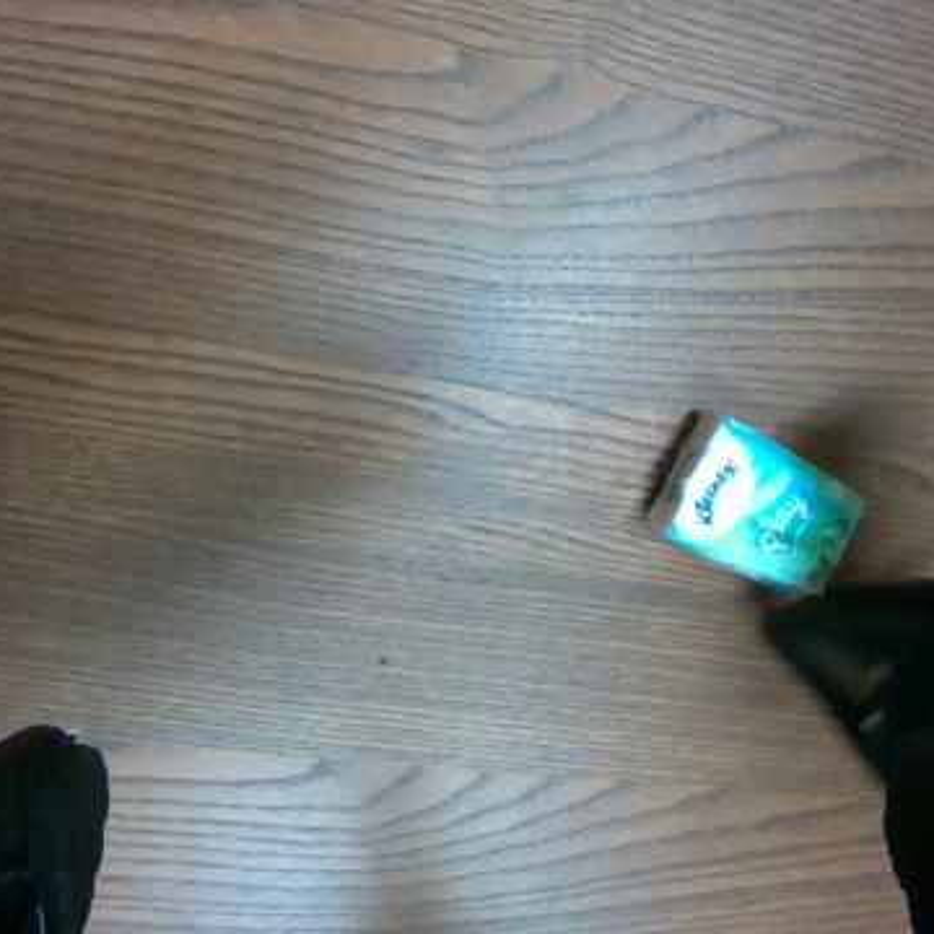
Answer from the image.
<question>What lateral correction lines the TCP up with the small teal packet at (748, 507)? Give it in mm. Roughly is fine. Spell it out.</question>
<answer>one hundred two millimetres right</answer>
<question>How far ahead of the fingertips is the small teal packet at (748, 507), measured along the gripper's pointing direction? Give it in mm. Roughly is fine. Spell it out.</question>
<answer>two hundred nineteen millimetres</answer>
